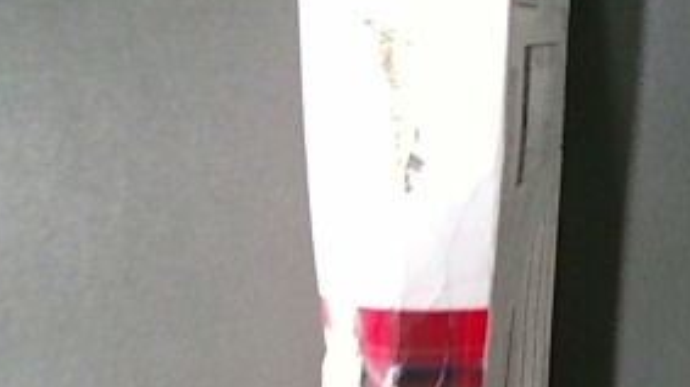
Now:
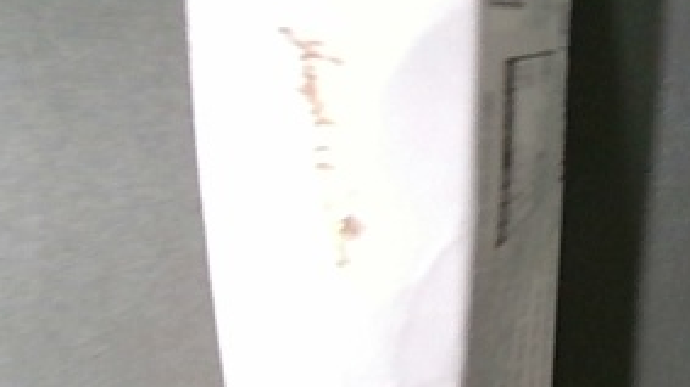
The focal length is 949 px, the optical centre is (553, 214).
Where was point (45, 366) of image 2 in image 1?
[126, 308]
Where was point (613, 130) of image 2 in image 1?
[603, 109]
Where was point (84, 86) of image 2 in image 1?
[167, 72]
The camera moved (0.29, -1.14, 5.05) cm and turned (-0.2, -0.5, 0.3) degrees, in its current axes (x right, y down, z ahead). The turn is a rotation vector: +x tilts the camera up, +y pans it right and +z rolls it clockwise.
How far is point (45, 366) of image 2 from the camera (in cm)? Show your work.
In image 1: (126, 308)
Lens distortion: small
With the camera's turn undone = (126, 308) rotated by (0.2, 0.5, -0.3) degrees = (137, 307)
Disparity in x = 137 - 45 = 92 px
Pixels from centre = 137 - 553 = -416 px
Depth = (focal length · move right - pixels from centre · move ahead) / disparity = (949 · 0.29 - (-416) · 5.05) / 92 = (275.21 - (-2100.8)) / 92 = 2376.01 / 92 = 25.8 cm
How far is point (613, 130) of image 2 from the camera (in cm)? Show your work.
In image 1: (603, 109)
Lens distortion: small
With the camera's turn undone = (603, 109) rotated by (0.2, 0.5, -0.3) degrees = (611, 105)
Disparity in y = 105 - 130 = -25 px
Pixels from centre = 105 - 214 = -109 px
Depth = (focal length · move down - pixels from centre · move ahead) / disparity = (949 · (-1.14) - (-109) · 5.05) / (-25) = (-1081.86 - (-550.45)) / (-25) = -531.41 / (-25) = 21.3 cm
